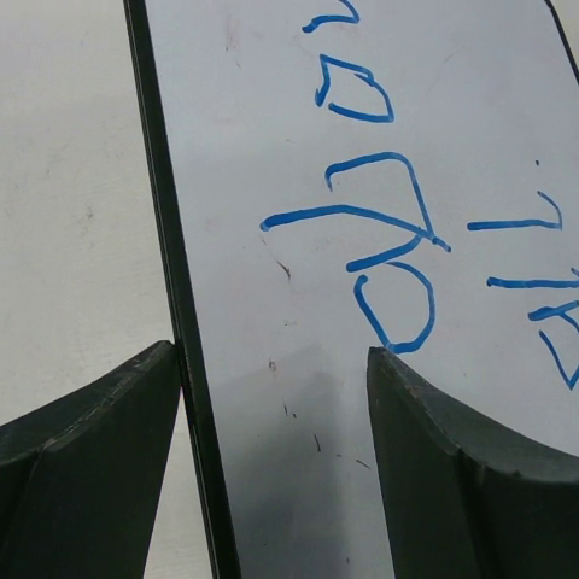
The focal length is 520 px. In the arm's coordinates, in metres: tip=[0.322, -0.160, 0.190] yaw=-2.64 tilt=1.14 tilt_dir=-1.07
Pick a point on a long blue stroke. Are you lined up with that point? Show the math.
Long blue stroke: at (311, 27)
Going straight down, the gripper lands at: (271, 358)
Gap right in the image ≈ 0.013 m
Gap up in the image ≈ 0.136 m
Image right, in the arm's axes = (cos(yaw), sin(yaw)) = (cos(-2.64), sin(-2.64)) = (-0.877, -0.481)
Image up, in the arm's axes = (-sin(yaw), cos(yaw)) = (0.481, -0.877)
Move = gap right × image right + gap up × image up = 0.013 × (-0.877, -0.481) + 0.136 × (0.481, -0.877) = (0.054, -0.126) m
New position = tip + move = (0.322, -0.160) + (0.054, -0.126) = (0.376, -0.286) m
Length of the move = √(0.054² + (-0.126)²) = 0.137 m
Lined up (within 0.02 m)? 0.137 ≥ 0.02, so no
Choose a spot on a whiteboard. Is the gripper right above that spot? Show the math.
Whiteboard: at (396, 193)
Going straight down, the gripper lands at: (271, 358)
Gap right in the image ≈ 0.046 m
Gap up in the image ≈ 0.069 m
Image right, in the arm's axes = (cos(yaw), sin(yaw)) = (cos(-2.64), sin(-2.64)) = (-0.877, -0.481)
Image up, in the arm's axes = (-sin(yaw), cos(yaw)) = (0.481, -0.877)
Move = gap right × image right + gap up × image up = 0.046 × (-0.877, -0.481) + 0.069 × (0.481, -0.877) = (-0.007, -0.083) m
New position = tip + move = (0.322, -0.160) + (-0.007, -0.083) = (0.315, -0.243) m
Length of the move = √((-0.007)² + (-0.083)²) = 0.083 m
Lined up (within 0.02 m)? 0.083 ≥ 0.02, so no
